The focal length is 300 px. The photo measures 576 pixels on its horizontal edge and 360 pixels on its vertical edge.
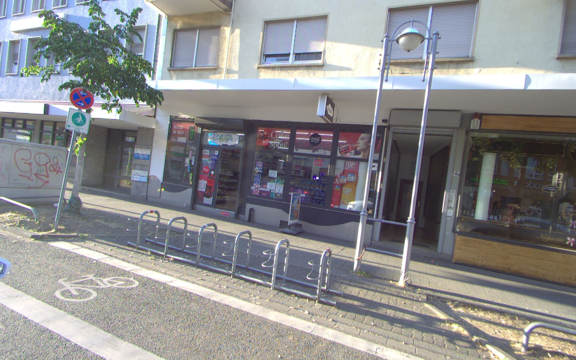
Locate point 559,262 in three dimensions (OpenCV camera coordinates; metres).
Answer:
(6.02, 1.59, 6.60)

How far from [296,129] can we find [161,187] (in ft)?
19.1

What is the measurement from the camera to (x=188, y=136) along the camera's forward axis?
11.0 meters

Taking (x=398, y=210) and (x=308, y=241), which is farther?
(x=398, y=210)

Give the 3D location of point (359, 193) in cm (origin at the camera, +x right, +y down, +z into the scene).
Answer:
(201, 17, 850)

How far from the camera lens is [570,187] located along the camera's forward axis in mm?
13978

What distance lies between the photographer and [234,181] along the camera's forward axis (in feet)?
43.0

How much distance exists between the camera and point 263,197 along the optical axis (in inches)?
380

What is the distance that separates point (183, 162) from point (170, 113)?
194cm

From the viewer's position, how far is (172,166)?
11211mm

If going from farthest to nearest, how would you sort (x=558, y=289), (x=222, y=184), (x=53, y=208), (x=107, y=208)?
(x=222, y=184)
(x=107, y=208)
(x=53, y=208)
(x=558, y=289)

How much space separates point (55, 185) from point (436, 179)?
12616 mm

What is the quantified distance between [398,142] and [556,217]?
33.3 ft

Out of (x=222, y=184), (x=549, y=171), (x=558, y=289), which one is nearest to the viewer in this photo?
(x=558, y=289)

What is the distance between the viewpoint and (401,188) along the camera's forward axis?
13.5m

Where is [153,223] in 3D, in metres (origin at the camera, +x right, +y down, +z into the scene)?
(-3.56, 0.88, 7.74)

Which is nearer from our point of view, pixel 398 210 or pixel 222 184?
pixel 222 184

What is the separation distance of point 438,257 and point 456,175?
2065mm

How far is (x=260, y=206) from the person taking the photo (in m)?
9.67

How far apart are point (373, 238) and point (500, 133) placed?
13.0 feet

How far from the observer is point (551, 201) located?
47.0 feet

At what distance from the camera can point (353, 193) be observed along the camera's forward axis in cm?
864
